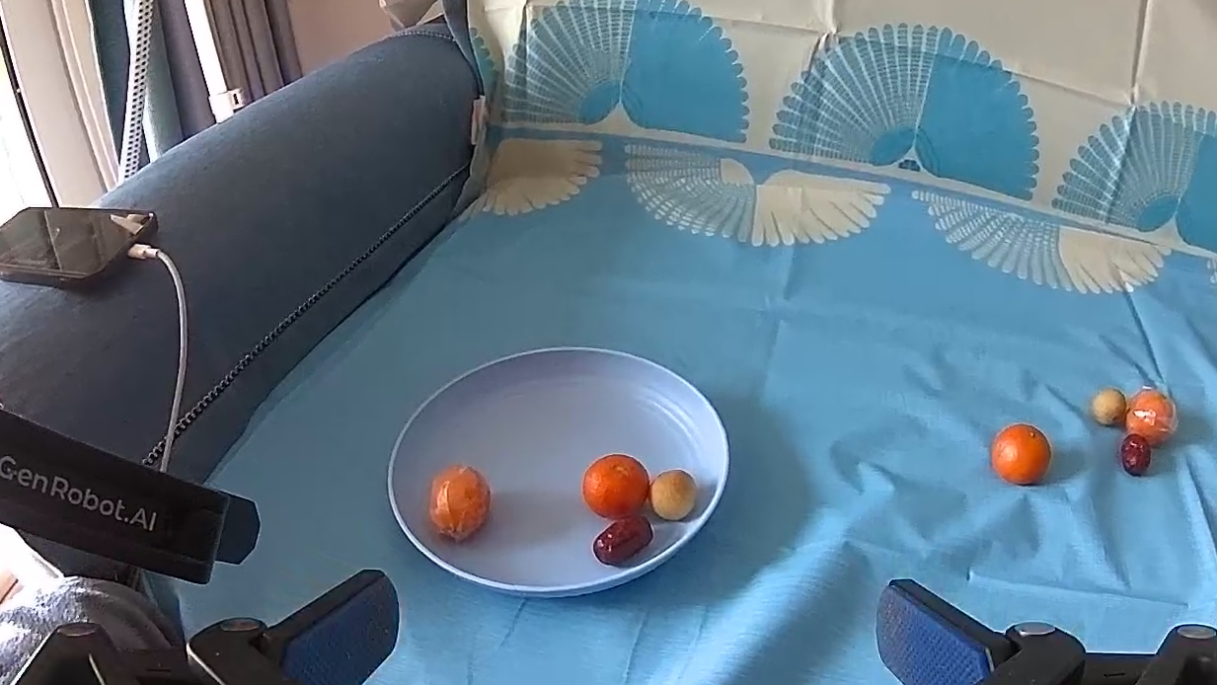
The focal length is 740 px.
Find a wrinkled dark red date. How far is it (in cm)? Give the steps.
Location: (625, 537)
Edges: (598, 559), (647, 520)
Size in the image = sqrt((647 - 598)**2 + (559 - 520)**2) = 63 px
True size ~ 3.3 cm
Distance = focal length * true size / size in the image = 740 * 3.3 / 63 = 38.8 cm
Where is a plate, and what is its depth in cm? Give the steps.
Location: (532, 420)
Edges: (388, 472), (726, 472)
Size in the image = 726 - 388 = 338 px
True size ~ 19.5 cm
Distance = focal length * true size / size in the image = 740 * 19.5 / 338 = 42.7 cm
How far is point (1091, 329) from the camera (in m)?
0.52
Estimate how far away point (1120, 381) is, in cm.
47.2
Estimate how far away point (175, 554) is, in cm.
14.1
